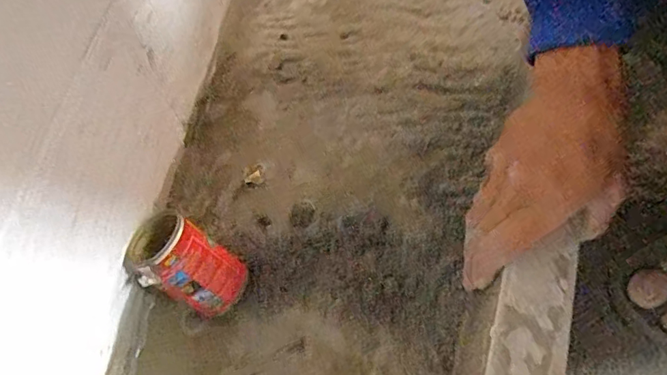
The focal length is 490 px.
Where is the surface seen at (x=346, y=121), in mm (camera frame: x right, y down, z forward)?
(15, -74, 547)

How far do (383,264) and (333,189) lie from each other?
0.098 metres

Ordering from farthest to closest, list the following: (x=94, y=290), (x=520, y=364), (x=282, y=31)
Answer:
(x=282, y=31)
(x=94, y=290)
(x=520, y=364)

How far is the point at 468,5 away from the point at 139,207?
467 mm

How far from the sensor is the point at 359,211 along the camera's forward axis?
0.488 metres

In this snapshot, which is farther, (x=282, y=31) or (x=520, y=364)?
(x=282, y=31)

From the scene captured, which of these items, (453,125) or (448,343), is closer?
(448,343)

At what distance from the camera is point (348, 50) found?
23.33 inches

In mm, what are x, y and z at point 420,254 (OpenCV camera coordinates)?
(82, 63, 464)

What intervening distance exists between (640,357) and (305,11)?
51.1cm

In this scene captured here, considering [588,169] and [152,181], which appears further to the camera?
[152,181]

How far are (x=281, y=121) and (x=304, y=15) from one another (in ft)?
0.527

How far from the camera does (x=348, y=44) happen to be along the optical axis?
0.595 meters

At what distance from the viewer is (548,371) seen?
0.285 metres

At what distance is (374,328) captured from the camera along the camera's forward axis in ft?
1.398

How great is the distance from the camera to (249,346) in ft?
1.386

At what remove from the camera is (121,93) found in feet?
1.173

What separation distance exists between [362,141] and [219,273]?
0.716 feet

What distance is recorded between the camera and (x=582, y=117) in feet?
1.040

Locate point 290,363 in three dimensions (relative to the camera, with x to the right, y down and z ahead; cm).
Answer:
(-3.7, 14.9, 41.6)

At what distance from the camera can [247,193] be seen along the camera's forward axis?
50.0 cm

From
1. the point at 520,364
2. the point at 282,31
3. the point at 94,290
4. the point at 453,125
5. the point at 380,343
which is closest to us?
the point at 520,364

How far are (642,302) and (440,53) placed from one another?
0.336 metres
